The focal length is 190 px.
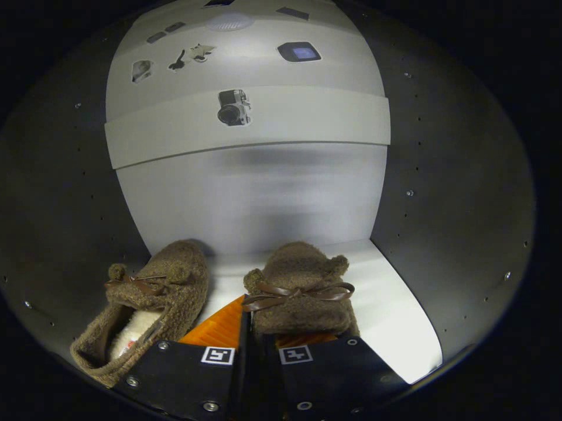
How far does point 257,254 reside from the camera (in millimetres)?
255

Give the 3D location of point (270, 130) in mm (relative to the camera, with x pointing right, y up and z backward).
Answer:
(-8, 93, -179)

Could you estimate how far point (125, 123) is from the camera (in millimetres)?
142

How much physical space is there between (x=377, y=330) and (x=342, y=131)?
238 mm

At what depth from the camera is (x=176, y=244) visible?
0.20 metres

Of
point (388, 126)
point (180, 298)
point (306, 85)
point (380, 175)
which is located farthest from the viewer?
point (380, 175)

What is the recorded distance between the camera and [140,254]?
0.21m

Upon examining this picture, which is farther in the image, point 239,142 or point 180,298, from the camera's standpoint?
point 239,142

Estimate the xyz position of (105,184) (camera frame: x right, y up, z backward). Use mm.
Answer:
(-198, 38, -150)

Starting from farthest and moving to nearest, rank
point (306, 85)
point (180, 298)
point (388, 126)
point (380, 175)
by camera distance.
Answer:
point (380, 175), point (388, 126), point (306, 85), point (180, 298)

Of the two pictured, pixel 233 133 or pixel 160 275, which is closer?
pixel 160 275

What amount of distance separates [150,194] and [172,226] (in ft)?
0.19

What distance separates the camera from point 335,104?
0.17m

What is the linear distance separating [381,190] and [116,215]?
0.34 meters

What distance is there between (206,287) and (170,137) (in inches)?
7.21

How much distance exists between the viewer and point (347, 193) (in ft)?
0.74

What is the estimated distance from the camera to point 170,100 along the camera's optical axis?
0.473 feet

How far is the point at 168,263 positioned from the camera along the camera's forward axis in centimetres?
15.4

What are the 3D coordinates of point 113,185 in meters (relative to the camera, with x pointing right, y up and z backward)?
(-0.200, 0.039, -0.164)

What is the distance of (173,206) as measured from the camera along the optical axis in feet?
0.67

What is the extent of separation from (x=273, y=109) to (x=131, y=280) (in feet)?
0.74

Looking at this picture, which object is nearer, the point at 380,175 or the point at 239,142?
the point at 239,142

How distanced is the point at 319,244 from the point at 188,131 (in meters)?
0.23
